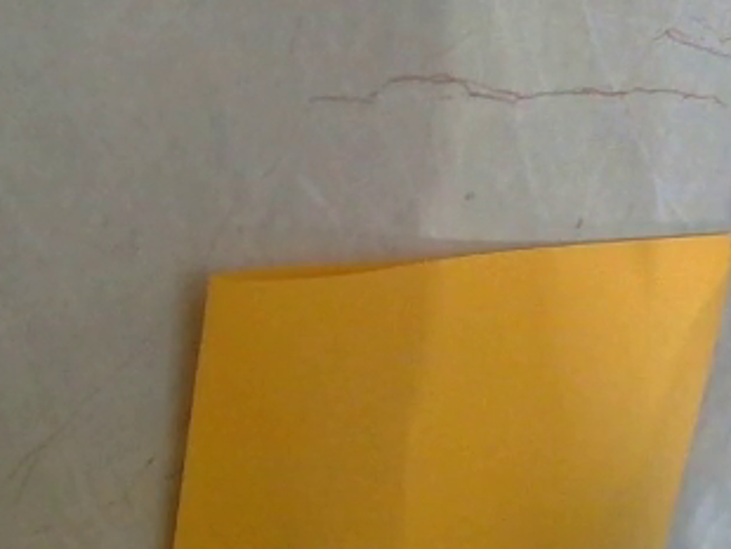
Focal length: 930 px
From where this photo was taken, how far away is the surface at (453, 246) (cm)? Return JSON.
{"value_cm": 9.4}
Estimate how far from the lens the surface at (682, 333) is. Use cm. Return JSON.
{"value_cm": 13.7}
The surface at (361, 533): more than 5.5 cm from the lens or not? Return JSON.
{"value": true}
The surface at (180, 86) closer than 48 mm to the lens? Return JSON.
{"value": false}
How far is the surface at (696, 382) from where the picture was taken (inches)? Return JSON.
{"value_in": 5.7}
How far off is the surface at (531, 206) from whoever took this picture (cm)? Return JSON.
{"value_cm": 10.3}
